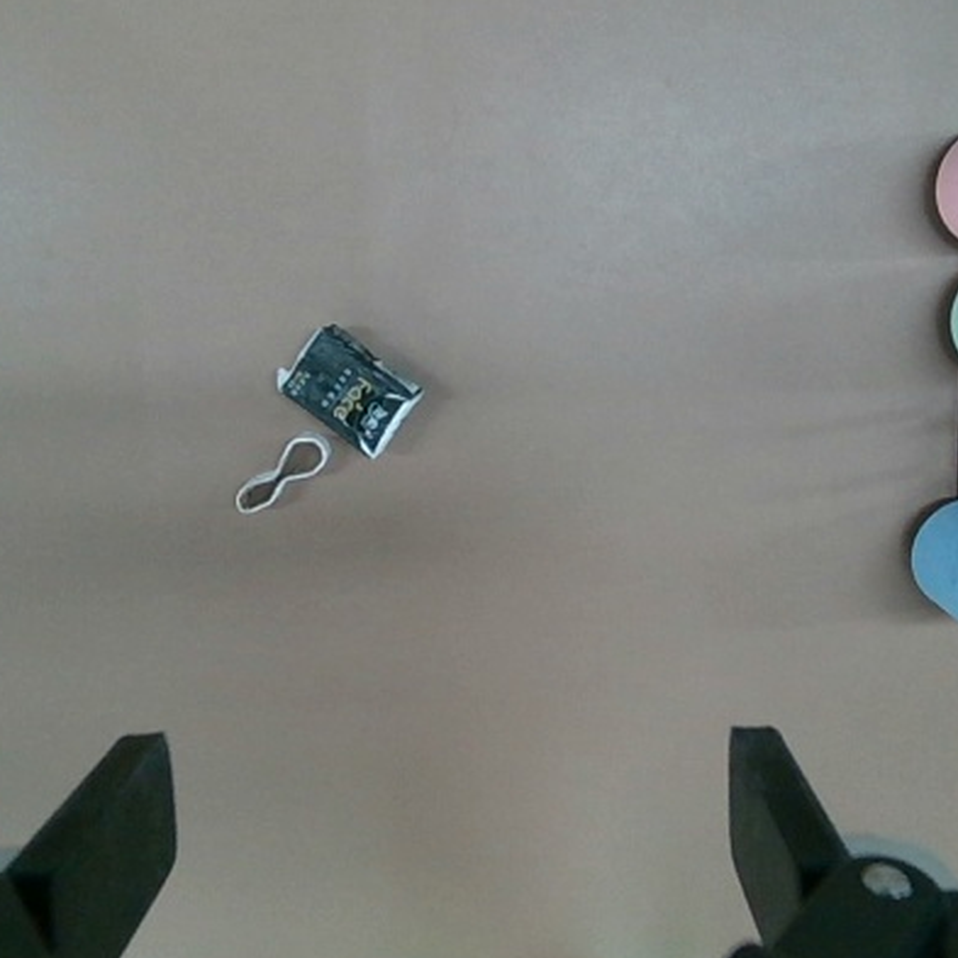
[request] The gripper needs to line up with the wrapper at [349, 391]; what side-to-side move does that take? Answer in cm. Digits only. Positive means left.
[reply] +8.7
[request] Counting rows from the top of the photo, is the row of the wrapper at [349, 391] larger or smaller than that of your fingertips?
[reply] smaller
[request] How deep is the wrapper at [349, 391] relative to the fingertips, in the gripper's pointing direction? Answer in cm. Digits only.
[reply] 42.4
